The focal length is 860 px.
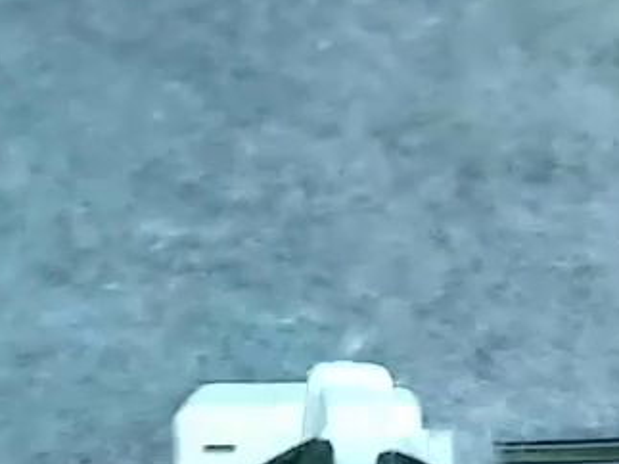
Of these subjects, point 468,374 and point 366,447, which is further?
point 468,374

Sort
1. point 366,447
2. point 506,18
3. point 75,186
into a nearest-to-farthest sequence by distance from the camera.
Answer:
point 366,447 → point 506,18 → point 75,186

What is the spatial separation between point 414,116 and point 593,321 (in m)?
0.06

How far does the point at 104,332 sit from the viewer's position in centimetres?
19.8

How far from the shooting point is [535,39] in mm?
174

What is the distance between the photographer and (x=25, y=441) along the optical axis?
0.20 metres

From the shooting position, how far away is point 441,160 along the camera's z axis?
7.07 inches

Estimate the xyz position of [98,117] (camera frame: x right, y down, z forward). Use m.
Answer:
(-0.044, -0.024, 0.194)

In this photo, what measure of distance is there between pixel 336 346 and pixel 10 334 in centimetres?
7.3

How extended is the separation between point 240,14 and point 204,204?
0.130 feet

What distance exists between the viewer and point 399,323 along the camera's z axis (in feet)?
0.60

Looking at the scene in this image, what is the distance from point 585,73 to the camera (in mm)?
173

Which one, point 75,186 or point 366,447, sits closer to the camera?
point 366,447

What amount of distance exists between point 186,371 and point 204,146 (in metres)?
0.05

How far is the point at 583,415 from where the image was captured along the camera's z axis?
0.18 meters

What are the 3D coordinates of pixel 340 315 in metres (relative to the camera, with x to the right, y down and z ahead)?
(0.006, 0.018, 0.186)

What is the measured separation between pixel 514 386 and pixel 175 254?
79 mm

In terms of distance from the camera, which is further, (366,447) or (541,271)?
(541,271)

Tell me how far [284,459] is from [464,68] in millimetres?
94

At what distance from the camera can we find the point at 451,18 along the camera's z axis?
6.98 inches

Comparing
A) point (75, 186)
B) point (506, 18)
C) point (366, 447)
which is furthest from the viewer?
point (75, 186)

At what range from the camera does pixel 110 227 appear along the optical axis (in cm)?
19.5

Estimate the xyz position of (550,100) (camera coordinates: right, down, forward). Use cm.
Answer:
(4.9, -2.7, 17.4)
